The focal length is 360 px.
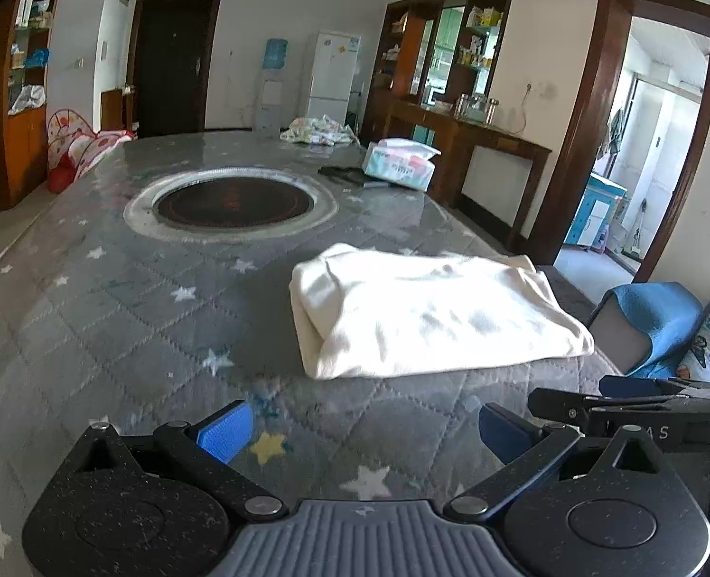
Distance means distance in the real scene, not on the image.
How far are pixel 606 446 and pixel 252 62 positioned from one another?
446.6 centimetres

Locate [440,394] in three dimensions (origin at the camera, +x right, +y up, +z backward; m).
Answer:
(0.059, -0.073, -0.232)

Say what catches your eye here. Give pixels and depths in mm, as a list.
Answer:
- star-patterned table (127, 318): 240 mm

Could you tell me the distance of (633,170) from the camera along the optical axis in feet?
8.66

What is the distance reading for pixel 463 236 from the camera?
1.606 feet

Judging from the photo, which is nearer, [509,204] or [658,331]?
[658,331]

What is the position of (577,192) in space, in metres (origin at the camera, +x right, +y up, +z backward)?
(1.399, 0.640, -1.864)

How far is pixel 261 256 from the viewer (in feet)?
1.14

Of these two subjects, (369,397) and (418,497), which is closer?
(418,497)

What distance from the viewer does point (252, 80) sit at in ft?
11.55

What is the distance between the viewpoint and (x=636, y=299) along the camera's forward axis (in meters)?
0.78

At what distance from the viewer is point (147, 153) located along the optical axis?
0.67m

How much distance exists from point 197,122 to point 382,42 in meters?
2.45

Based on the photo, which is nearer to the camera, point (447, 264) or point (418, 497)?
point (418, 497)

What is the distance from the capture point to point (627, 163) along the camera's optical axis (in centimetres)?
267.1

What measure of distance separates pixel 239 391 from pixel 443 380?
0.467 ft

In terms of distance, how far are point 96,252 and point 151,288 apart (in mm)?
119

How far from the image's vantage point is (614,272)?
2473 mm
